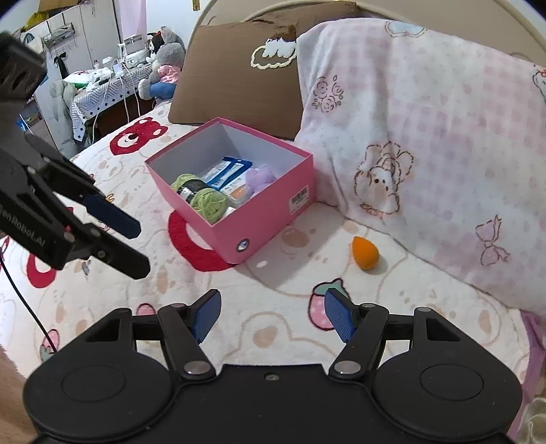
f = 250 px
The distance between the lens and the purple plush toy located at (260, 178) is 45.1 centimetres.
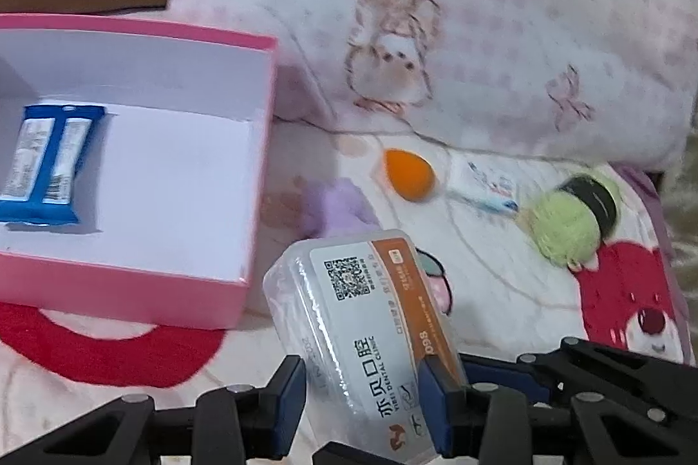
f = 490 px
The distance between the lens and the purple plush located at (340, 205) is 44.3 centimetres.
